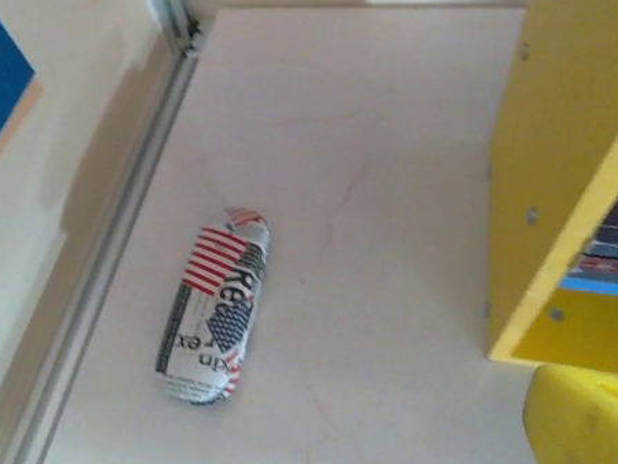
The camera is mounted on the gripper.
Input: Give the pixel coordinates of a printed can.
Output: x=216, y=307
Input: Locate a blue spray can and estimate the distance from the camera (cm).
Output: no blue spray can in this image
